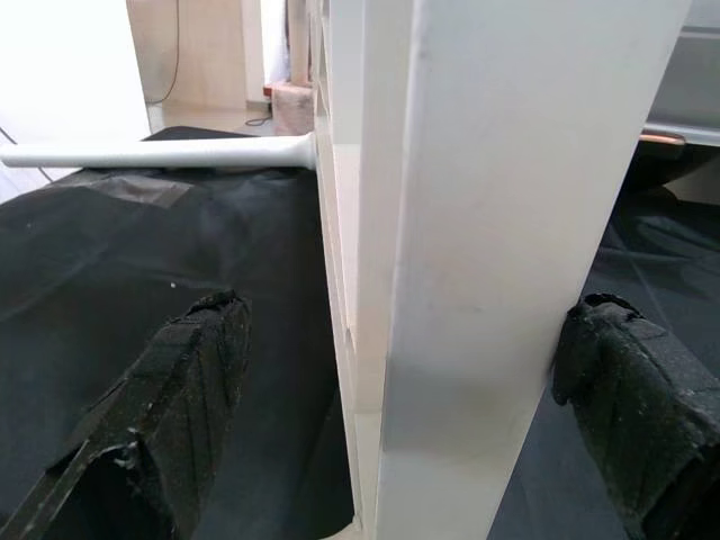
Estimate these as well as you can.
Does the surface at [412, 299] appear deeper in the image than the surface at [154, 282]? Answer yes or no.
No.
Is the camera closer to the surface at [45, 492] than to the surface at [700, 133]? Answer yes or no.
Yes.
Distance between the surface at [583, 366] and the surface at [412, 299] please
I get 3.4 centimeters.
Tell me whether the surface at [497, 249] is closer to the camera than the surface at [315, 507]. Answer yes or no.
Yes.
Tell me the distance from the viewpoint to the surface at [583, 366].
8.4 centimeters, roughly.
